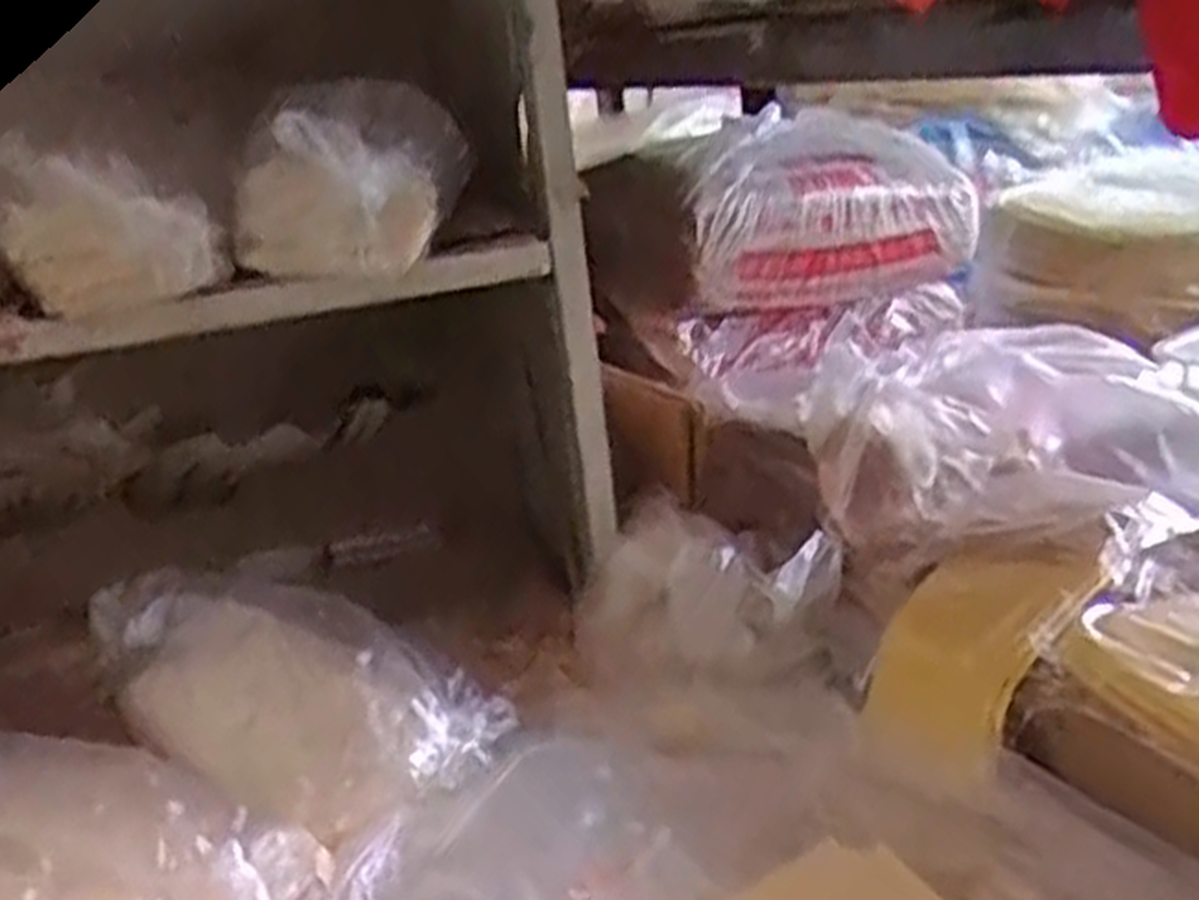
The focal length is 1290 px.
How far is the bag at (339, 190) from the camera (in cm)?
92.2
